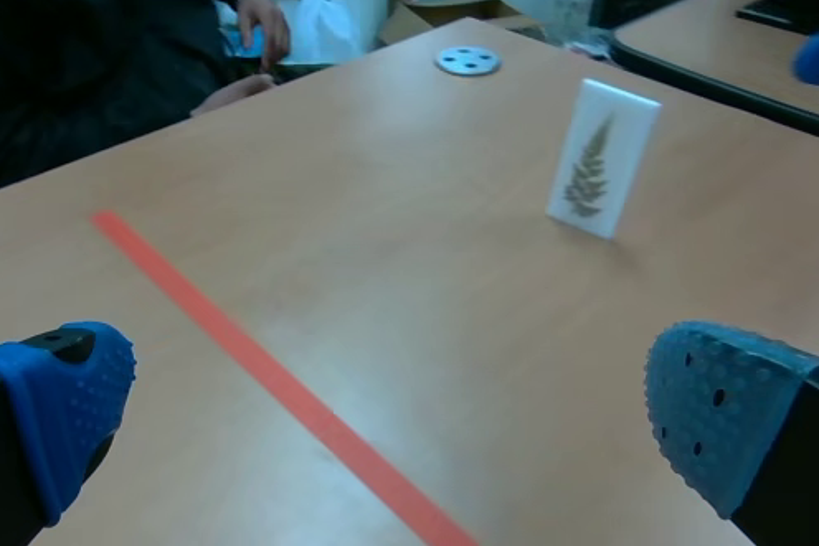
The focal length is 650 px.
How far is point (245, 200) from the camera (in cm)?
55.5
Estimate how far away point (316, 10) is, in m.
1.80
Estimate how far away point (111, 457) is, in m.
0.37
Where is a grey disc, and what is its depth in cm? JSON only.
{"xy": [471, 61], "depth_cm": 74.6}
